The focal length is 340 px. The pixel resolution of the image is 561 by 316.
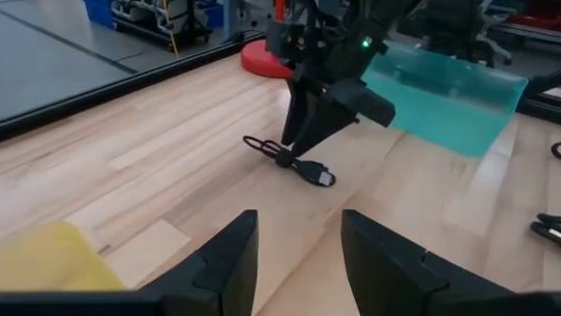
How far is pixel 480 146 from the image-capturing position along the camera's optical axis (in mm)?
448

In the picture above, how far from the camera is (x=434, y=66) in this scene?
0.617 meters

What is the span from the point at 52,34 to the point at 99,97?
3442mm

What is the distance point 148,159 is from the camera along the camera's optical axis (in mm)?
400

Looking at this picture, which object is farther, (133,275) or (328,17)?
(328,17)

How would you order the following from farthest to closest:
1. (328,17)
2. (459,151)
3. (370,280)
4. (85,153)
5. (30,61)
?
(30,61) → (459,151) → (85,153) → (328,17) → (370,280)

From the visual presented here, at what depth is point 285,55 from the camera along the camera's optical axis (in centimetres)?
34.1

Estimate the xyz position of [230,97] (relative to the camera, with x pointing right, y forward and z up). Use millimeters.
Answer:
(-82, 547, 97)

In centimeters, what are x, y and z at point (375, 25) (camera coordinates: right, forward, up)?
(9.0, 32.6, 12.7)

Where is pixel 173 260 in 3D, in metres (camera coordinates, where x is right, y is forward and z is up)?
(-0.094, 0.289, -0.090)

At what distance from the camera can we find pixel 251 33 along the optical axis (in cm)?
76.0

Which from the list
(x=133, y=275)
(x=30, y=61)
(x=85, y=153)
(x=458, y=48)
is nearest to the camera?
(x=133, y=275)

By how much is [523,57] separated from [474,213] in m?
4.076

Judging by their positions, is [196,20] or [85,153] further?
[196,20]

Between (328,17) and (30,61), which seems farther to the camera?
(30,61)

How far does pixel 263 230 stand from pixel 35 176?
0.261 metres

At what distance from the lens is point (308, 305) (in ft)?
0.873

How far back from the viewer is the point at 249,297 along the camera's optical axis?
0.087 metres

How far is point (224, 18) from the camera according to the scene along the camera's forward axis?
3062 millimetres

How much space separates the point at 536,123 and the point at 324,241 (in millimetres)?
467

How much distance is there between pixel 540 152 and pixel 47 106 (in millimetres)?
696

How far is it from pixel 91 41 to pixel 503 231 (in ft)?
11.735

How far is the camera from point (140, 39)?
10.578ft
